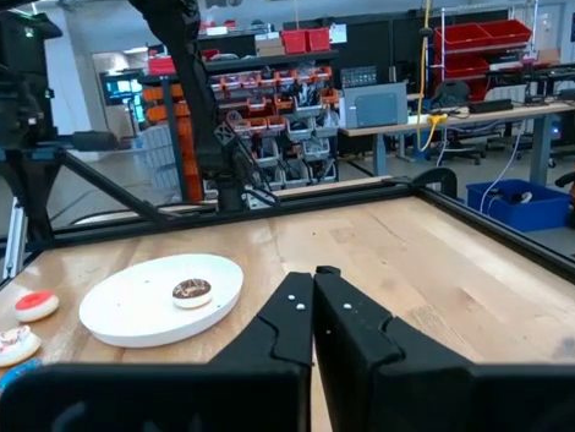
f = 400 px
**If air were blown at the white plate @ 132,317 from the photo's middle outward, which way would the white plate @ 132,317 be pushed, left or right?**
left

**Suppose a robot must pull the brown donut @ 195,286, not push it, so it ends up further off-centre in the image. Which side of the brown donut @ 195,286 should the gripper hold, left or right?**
left

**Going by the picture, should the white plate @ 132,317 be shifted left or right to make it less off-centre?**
right

